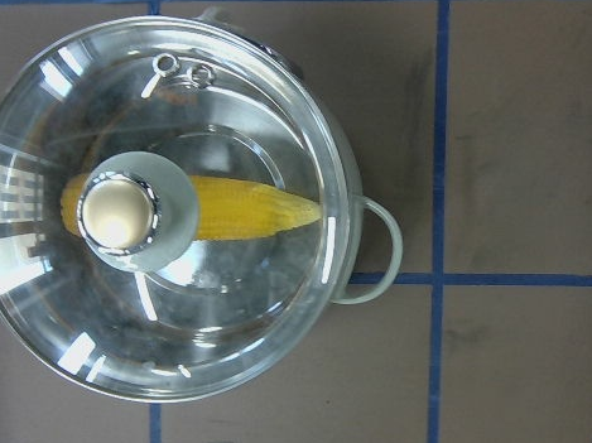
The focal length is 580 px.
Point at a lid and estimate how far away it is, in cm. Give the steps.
Location: (212, 324)
Edges: (52, 45), (267, 367)
Span in pixels = sqrt((267 - 52)^2 + (367 - 45)^2) = 387 px
Physical span ≈ 25.7 cm
Depth = focal length * physical span / span in pixels = 580 * 25.7 / 387 = 38.5 cm
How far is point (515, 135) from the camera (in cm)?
50.2
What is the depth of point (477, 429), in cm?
52.2
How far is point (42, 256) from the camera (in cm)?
40.2
